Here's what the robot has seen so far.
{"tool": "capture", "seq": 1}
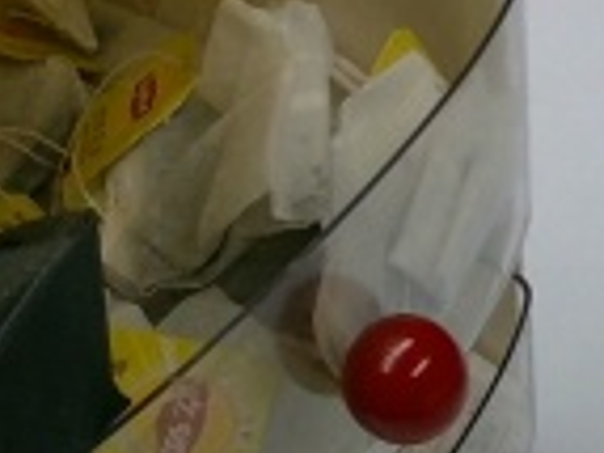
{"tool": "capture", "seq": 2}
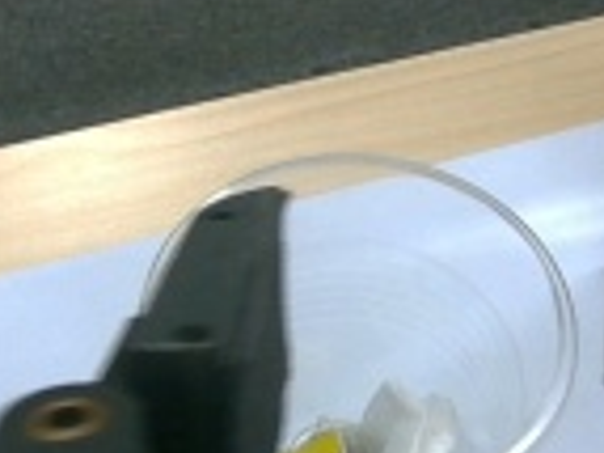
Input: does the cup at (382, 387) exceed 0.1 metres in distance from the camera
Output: Yes.
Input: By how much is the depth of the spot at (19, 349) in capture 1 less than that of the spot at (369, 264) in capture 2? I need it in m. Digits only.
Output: 0.101
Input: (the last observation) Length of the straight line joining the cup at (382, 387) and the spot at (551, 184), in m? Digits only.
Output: 0.132
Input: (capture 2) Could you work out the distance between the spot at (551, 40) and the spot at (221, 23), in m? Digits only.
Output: 1.074
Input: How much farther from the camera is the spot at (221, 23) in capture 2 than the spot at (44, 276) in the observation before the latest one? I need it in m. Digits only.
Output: 1.323
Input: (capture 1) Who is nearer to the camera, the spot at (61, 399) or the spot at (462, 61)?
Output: spot at (61, 399)
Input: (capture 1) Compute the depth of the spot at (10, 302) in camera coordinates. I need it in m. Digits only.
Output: 0.078
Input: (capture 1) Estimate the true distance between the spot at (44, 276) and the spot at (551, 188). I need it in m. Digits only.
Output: 0.278
